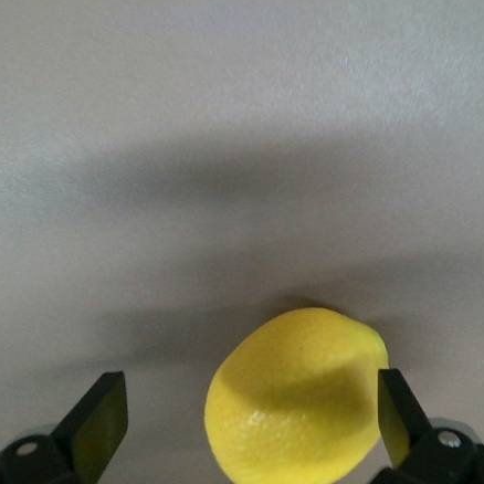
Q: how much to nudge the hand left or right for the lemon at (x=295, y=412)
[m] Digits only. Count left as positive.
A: -0.015
